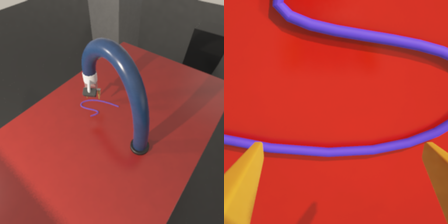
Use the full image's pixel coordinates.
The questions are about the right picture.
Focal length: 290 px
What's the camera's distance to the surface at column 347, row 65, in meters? Roughly 0.165 meters
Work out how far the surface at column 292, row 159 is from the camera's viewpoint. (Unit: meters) Roughly 0.188 meters
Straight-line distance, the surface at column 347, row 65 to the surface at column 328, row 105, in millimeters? Roughly 27 millimeters
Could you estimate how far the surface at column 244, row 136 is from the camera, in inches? Roughly 7.1 inches
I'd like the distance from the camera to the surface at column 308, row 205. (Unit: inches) Roughly 8.1 inches
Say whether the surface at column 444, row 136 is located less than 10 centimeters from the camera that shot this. No
